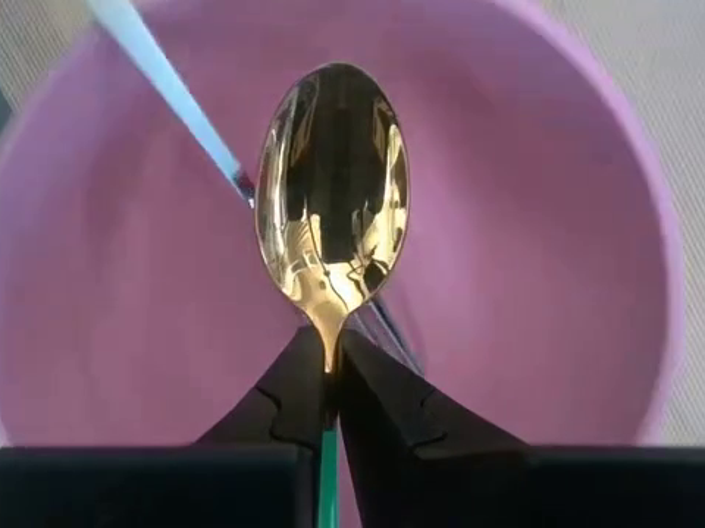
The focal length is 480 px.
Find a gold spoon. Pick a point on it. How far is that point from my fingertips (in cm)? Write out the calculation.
Where the fingertips would meet: at (331, 348), depth ≈ 10.9 cm
Gold spoon: at (334, 192), depth ≈ 10.3 cm
Forward = object depth - fingertip depth = 10.3 - 10.9 = -0.6 cm
Right of the fingertips ≈ 0.0 cm
Down from the fingertips ≈ -3.5 cm
Distance = √(forward² + right² + down²) = √((-0.6)² + 0.0² + (-3.5)²) = 3.6 cm
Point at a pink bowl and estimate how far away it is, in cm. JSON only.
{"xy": [520, 329], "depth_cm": 13.9}
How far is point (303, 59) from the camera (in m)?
0.159
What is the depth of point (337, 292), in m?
0.104
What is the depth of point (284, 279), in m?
0.105
